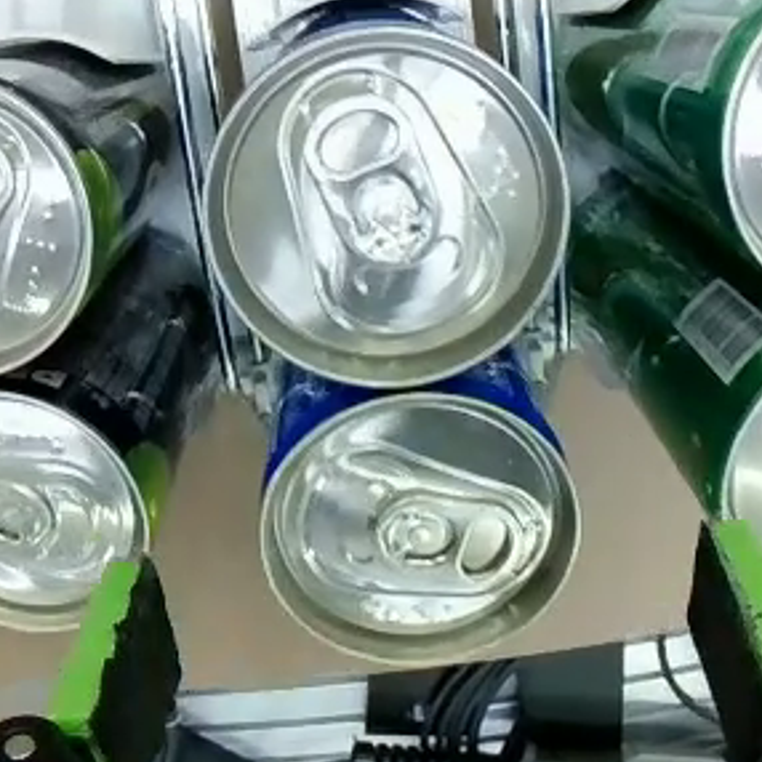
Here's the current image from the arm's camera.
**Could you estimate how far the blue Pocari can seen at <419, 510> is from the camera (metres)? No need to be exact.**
0.15

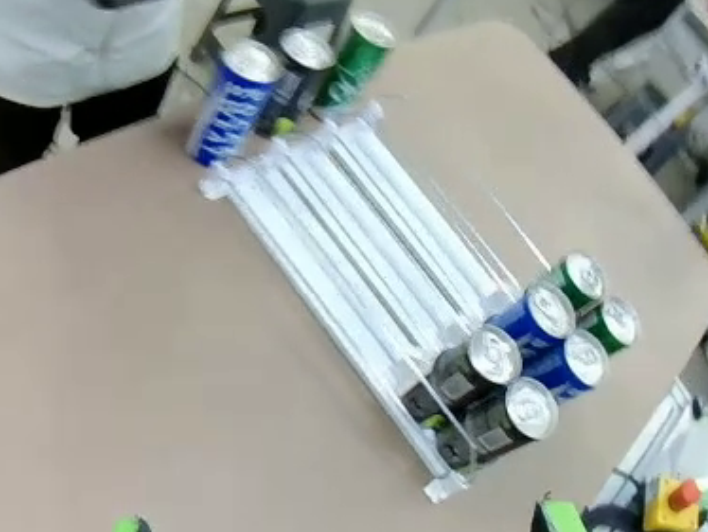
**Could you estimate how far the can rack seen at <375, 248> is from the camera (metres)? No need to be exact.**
0.70

